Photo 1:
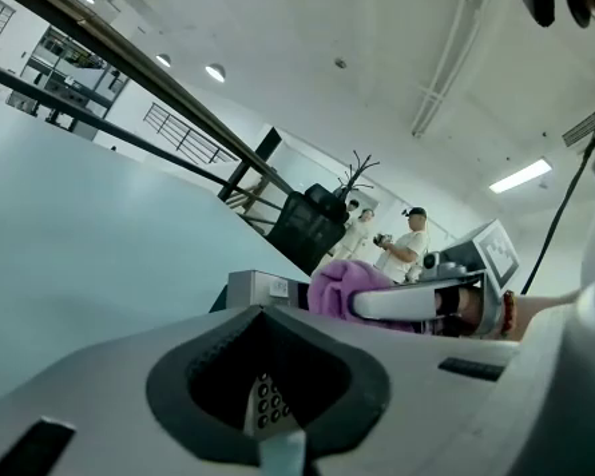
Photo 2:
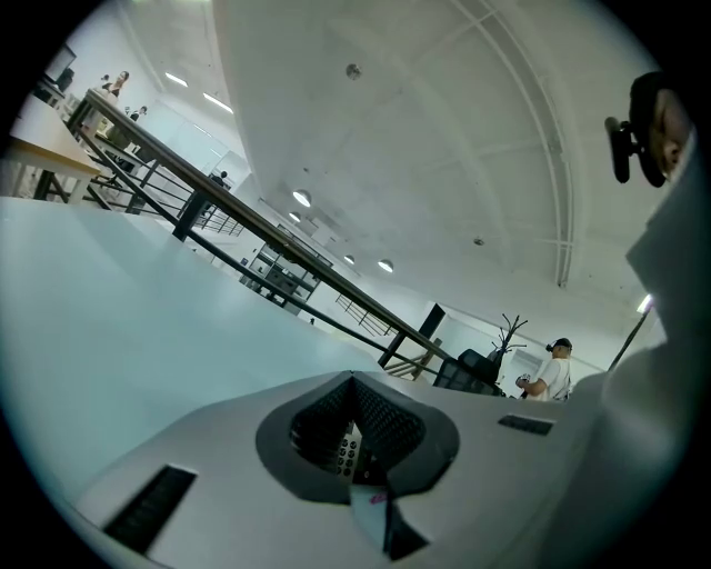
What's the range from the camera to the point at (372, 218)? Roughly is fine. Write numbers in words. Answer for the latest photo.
Four hundred sixty-five centimetres.
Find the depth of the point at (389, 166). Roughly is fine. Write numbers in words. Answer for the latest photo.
Two hundred eighty-seven centimetres.
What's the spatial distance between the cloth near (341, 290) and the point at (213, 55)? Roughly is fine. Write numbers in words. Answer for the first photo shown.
Five hundred eighty-one centimetres.
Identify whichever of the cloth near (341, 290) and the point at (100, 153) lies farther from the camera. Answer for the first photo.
The point at (100, 153).
